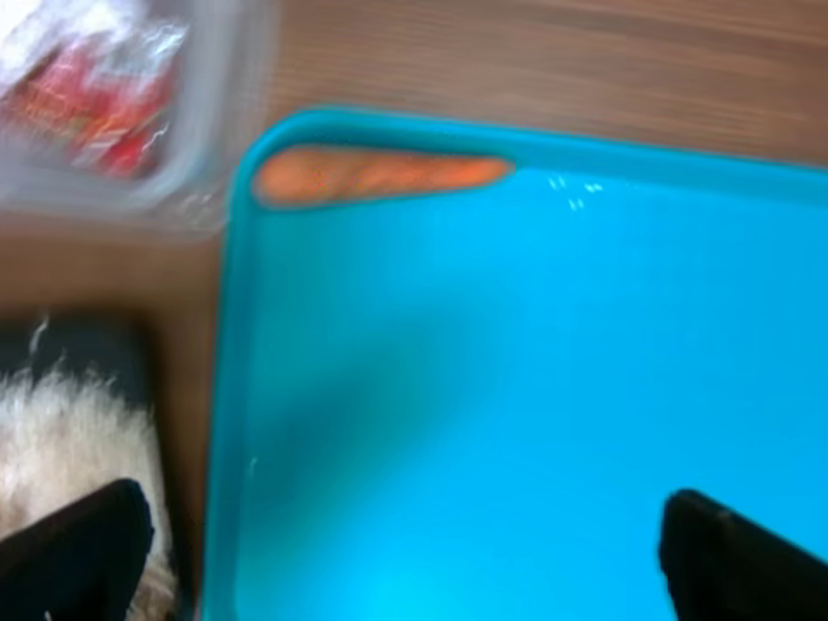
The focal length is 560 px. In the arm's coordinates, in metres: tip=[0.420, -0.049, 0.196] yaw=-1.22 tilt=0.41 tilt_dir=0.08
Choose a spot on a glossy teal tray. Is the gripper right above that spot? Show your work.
Glossy teal tray: pixel (630, 326)
Spot straight below the gripper: (359, 353)
Offset right in the image ≈ 0.147 m
Offset up in the image ≈ 0.013 m
Image right, in the arm's axes = (cos(yaw), sin(yaw)) = (cos(-1.22), sin(-1.22)) = (0.344, -0.939)
Image up, in the arm's axes = (-sin(yaw), cos(yaw)) = (0.939, 0.344)
Move = offset right × image right + offset up × image up = 0.147 × (0.344, -0.939) + 0.013 × (0.939, 0.344) = (0.063, -0.134) m
Goal = tip + move = (0.420, -0.049) + (0.063, -0.134) = (0.483, -0.183) m
Length of the move = √(0.063² + (-0.134)²) = 0.148 m
Lined up (within 0.02 m)? 0.148 ≥ 0.02, so no
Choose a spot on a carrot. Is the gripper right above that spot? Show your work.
Carrot: pixel (314, 175)
Spot straight below the gripper: (359, 353)
Offset right in the image ≈ -0.022 m
Offset up in the image ≈ 0.085 m
Image right, in the arm's axes = (cos(yaw), sin(yaw)) = (cos(-1.22), sin(-1.22)) = (0.344, -0.939)
Image up, in the arm's axes = (-sin(yaw), cos(yaw)) = (0.939, 0.344)
Move = offset right × image right + offset up × image up = -0.022 × (0.344, -0.939) + 0.085 × (0.939, 0.344) = (0.072, 0.050) m
Goal = tip + move = (0.420, -0.049) + (0.072, 0.050) = (0.492, 0.001) m
Length of the move = √(0.072² + 0.050²) = 0.088 m
Lined up (within 0.02 m)? 0.088 ≥ 0.02, so no
